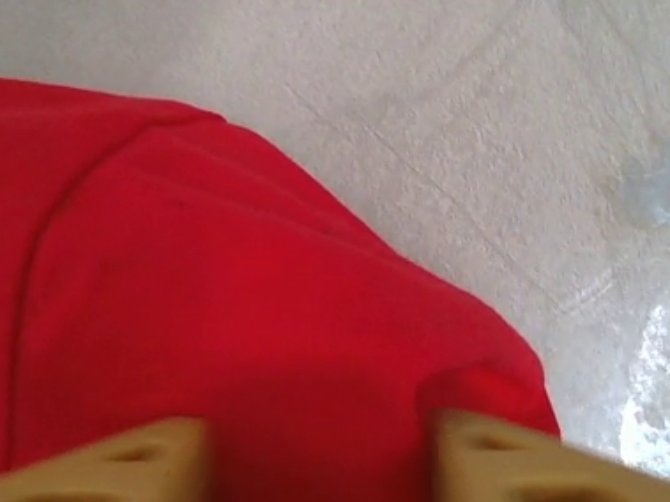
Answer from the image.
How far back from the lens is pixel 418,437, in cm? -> 8.5 cm
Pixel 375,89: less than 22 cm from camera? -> yes
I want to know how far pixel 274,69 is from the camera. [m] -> 0.153 m
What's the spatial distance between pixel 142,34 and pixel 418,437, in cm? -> 11.3 cm
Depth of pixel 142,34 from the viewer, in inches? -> 6.0 in
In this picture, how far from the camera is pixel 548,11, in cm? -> 15.6 cm
